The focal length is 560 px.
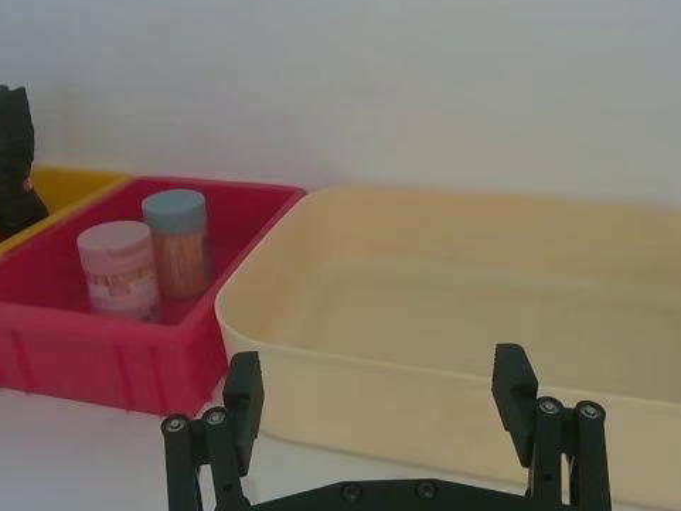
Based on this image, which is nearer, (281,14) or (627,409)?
(627,409)

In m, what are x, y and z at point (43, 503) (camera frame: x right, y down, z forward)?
(-0.161, 0.135, 0.306)

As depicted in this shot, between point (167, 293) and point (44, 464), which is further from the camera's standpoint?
point (167, 293)

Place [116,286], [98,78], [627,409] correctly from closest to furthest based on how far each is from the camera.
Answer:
[627,409], [116,286], [98,78]

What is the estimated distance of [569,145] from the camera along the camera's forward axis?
0.425m

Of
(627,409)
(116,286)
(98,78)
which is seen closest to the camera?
(627,409)

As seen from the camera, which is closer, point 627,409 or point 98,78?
point 627,409

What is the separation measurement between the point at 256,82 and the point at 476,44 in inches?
7.49

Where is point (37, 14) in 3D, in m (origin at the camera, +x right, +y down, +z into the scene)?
(-0.282, -0.224, 0.511)

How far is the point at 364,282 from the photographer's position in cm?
47.4

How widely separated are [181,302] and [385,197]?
19.0 cm

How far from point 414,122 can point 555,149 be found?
4.49 inches

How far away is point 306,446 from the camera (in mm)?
333

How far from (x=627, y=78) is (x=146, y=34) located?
398 millimetres

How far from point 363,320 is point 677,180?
10.26 inches

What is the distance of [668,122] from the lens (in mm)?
394

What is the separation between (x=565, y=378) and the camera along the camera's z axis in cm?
36.7

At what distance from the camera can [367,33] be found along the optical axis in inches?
16.91

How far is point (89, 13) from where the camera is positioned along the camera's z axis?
0.497 m

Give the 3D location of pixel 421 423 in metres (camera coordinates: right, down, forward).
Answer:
(0.042, 0.087, 0.291)

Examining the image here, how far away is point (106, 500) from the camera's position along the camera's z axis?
12.08 inches

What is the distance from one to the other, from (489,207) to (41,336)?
340 millimetres

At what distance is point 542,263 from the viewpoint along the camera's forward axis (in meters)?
0.456
